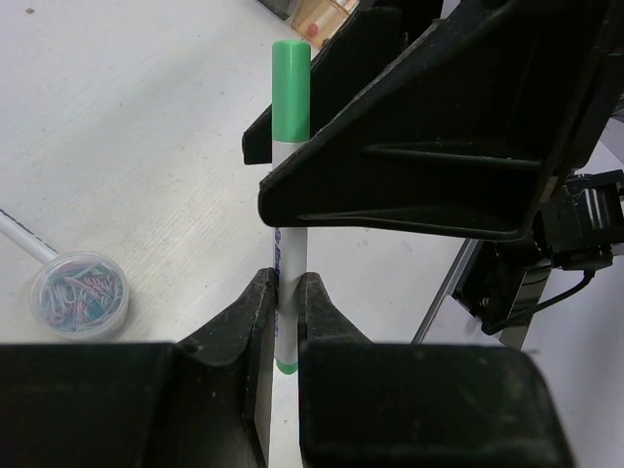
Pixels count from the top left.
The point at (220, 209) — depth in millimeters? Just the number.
359
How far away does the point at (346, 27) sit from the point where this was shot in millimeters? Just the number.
136
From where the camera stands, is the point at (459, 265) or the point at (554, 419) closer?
point at (554, 419)
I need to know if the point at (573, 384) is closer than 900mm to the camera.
Yes
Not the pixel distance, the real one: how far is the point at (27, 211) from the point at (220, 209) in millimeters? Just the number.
154
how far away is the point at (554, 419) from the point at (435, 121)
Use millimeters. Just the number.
86
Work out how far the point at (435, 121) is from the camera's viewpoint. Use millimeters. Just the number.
102
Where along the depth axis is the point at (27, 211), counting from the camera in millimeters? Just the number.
302
